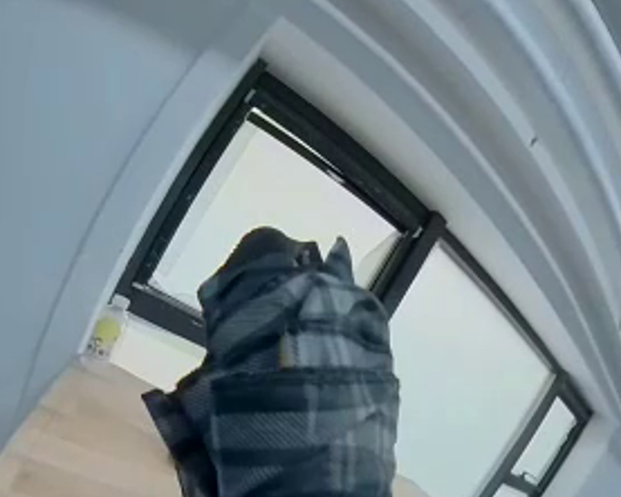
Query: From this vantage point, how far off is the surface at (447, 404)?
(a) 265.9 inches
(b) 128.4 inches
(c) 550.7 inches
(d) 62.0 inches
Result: (d)
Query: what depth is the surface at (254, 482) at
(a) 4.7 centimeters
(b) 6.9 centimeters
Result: (b)
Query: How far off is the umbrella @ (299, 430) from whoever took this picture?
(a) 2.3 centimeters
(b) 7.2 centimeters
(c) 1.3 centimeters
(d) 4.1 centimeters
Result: (b)
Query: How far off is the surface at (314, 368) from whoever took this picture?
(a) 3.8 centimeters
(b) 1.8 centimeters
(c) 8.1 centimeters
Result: (c)
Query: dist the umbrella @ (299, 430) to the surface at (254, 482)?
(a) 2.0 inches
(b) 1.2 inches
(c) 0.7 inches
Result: (c)
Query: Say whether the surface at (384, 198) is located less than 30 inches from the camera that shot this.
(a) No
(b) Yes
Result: (a)
